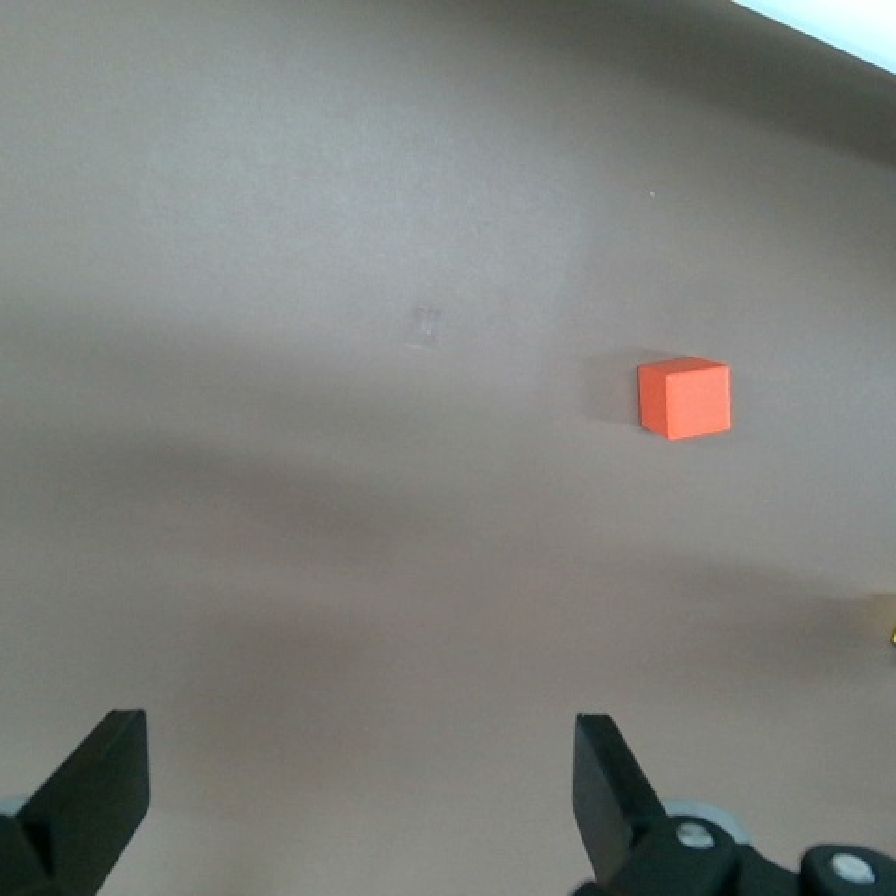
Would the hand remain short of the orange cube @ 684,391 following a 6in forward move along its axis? yes
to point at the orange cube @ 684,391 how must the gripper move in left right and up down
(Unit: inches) Correction is 8.3in to the right and 3.1in up.
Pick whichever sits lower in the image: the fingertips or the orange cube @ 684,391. In the image, the fingertips appear lower than the orange cube @ 684,391.
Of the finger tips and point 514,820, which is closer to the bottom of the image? Point 514,820 is closer to the bottom edge than the finger tips.
